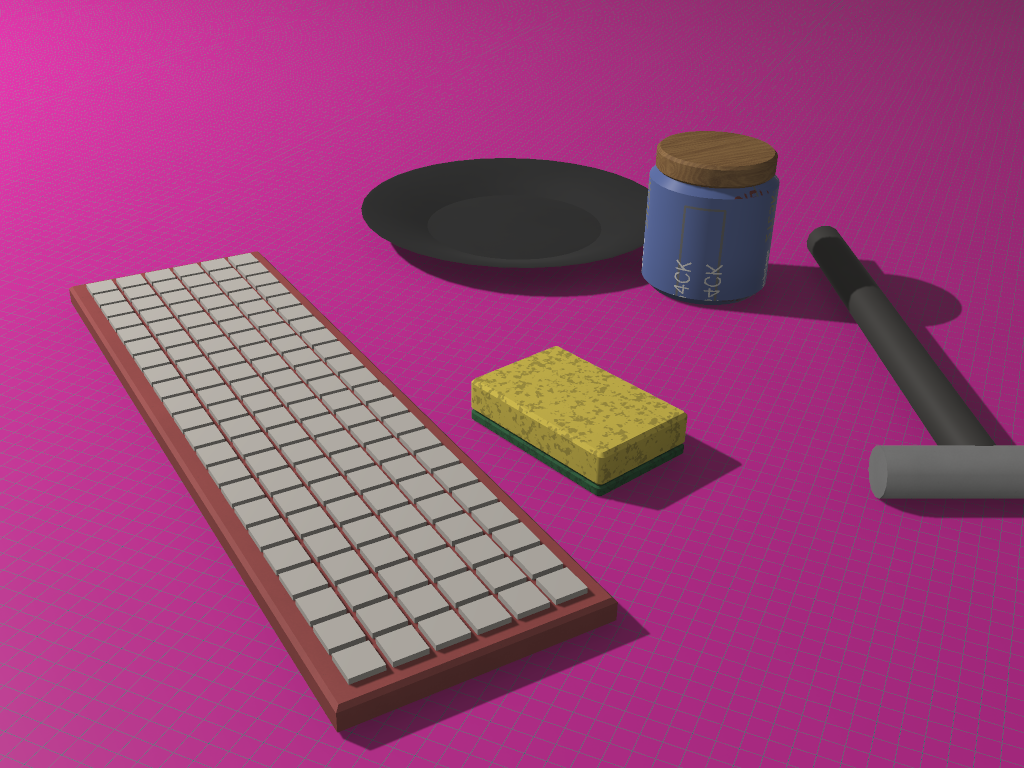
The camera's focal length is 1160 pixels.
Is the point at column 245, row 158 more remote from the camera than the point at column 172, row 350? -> Yep
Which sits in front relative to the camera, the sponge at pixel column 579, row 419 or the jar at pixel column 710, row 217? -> The sponge sits closer.
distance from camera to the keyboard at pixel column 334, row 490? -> The keyboard at pixel column 334, row 490 sits about 0.554 metres away.
